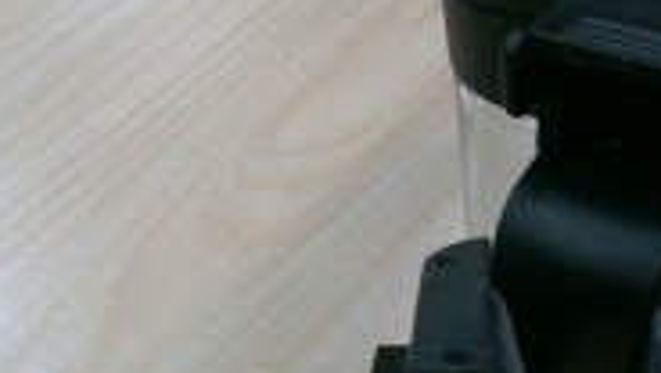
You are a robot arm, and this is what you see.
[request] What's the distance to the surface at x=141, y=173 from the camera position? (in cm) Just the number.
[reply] 22
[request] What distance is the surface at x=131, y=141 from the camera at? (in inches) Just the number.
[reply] 9
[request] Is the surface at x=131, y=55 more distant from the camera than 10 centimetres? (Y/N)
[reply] Y
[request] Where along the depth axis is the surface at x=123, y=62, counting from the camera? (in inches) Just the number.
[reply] 10
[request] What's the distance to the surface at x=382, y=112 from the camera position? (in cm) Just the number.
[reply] 22
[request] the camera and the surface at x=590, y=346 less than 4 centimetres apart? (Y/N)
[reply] N
